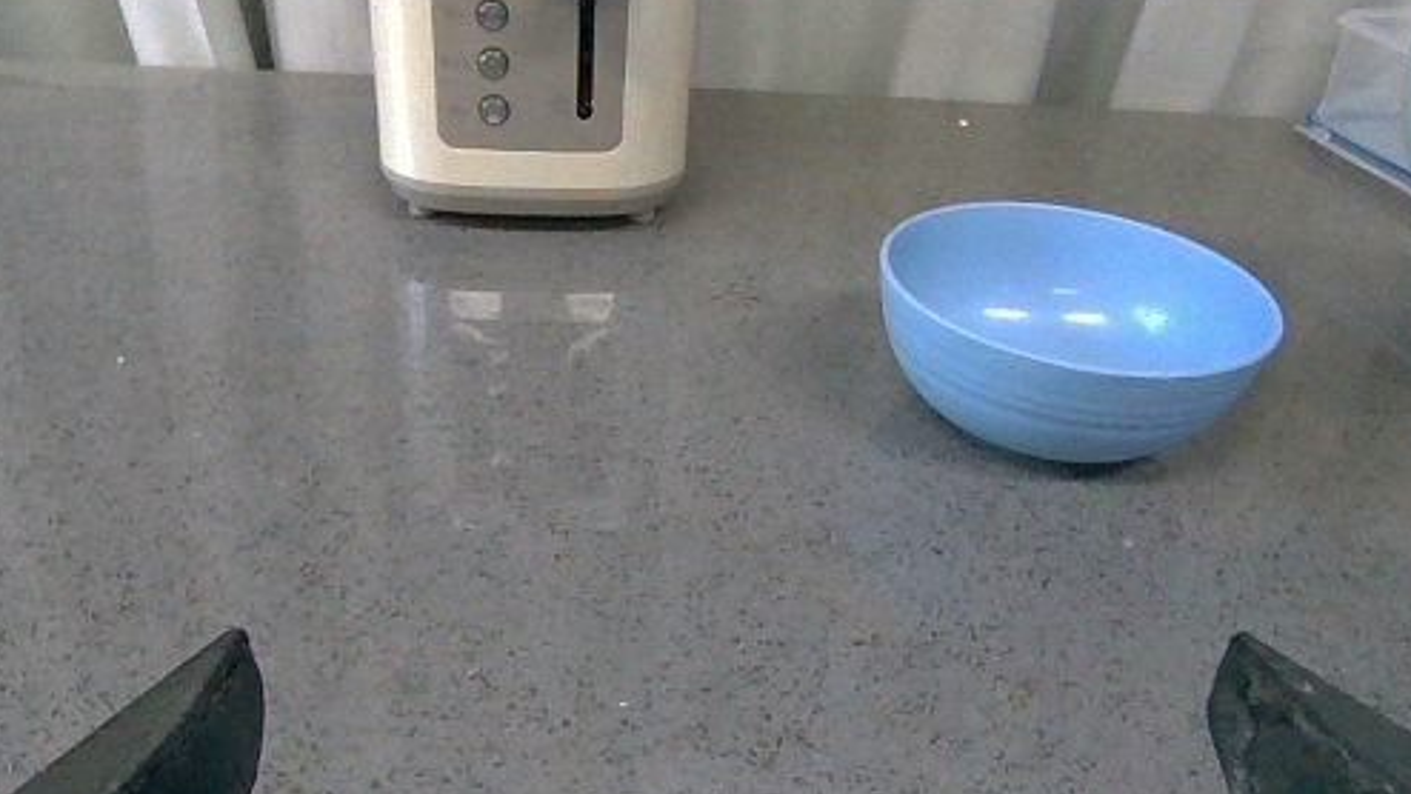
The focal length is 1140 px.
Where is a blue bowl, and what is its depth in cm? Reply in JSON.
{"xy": [1081, 329], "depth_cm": 46.4}
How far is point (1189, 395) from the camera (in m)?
0.358
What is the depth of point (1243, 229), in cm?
61.6
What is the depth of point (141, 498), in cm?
36.6
